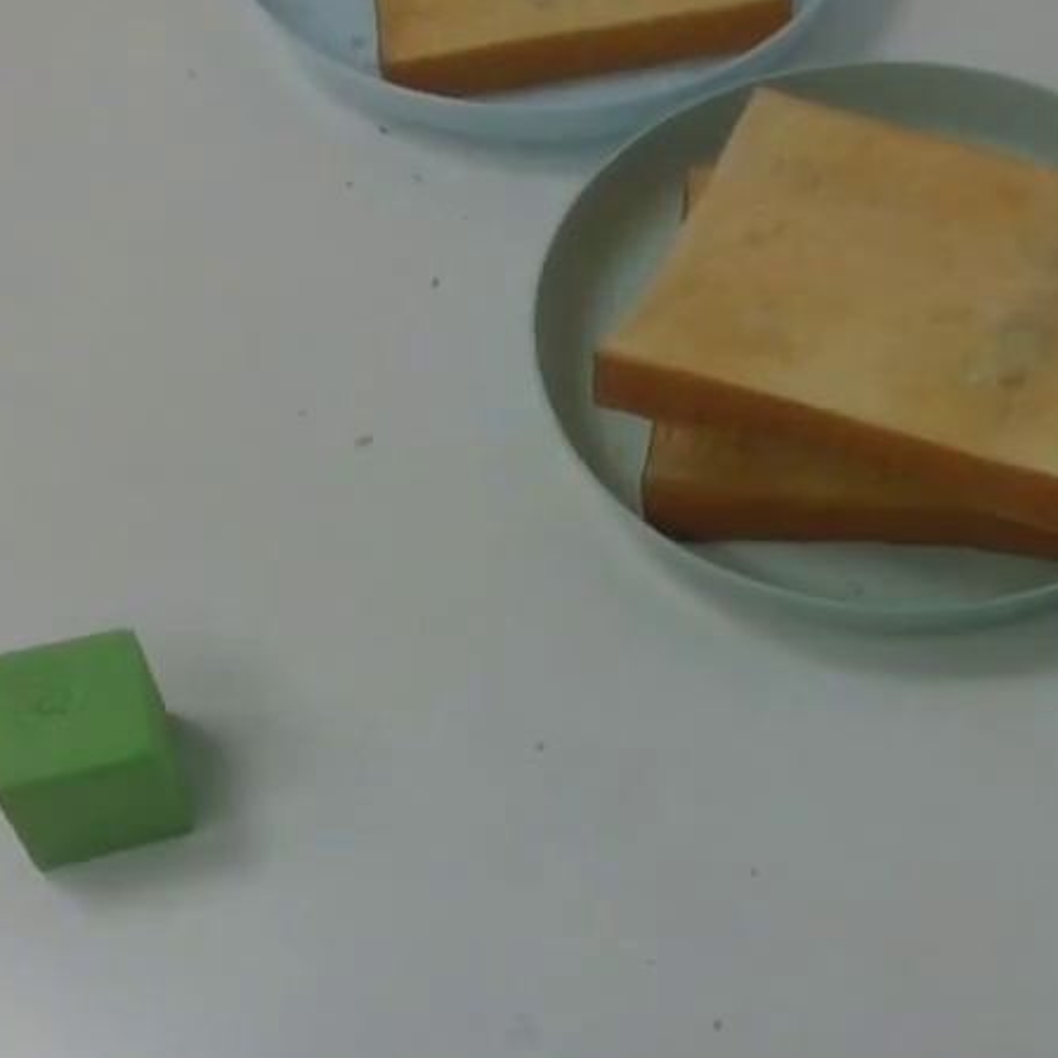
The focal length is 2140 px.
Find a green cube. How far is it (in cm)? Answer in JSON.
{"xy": [81, 761], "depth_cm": 45.6}
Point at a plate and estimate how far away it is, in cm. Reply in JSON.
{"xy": [870, 584], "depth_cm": 52.2}
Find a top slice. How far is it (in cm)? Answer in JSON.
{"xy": [900, 284], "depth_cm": 51.4}
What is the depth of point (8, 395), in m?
0.552
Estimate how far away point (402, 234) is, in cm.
58.4
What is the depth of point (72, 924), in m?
0.473
